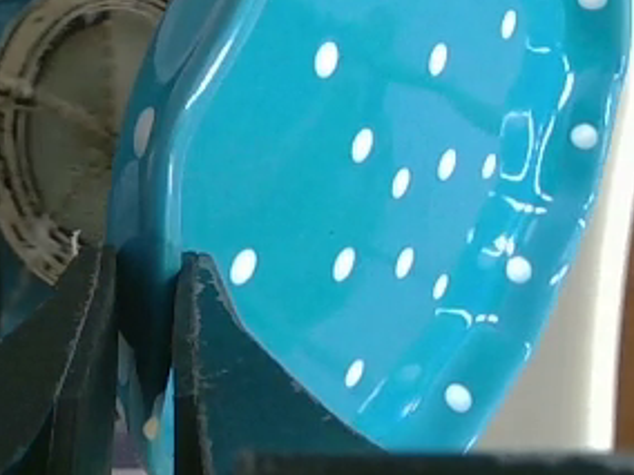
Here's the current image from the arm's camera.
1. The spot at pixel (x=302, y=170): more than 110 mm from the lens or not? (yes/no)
Yes
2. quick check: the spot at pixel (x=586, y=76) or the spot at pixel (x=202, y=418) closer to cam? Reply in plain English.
Checking the spot at pixel (x=586, y=76) against the spot at pixel (x=202, y=418), the one with less depth is the spot at pixel (x=202, y=418).
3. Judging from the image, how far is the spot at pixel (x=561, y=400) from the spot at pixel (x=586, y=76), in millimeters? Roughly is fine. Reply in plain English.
In the real scene, the spot at pixel (x=561, y=400) and the spot at pixel (x=586, y=76) are separated by 132 mm, point to point.
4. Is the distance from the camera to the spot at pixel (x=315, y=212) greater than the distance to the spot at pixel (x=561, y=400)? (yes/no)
No
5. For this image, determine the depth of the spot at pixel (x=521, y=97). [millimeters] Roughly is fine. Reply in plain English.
The z-distance from the camera to the spot at pixel (x=521, y=97) is 239 mm.
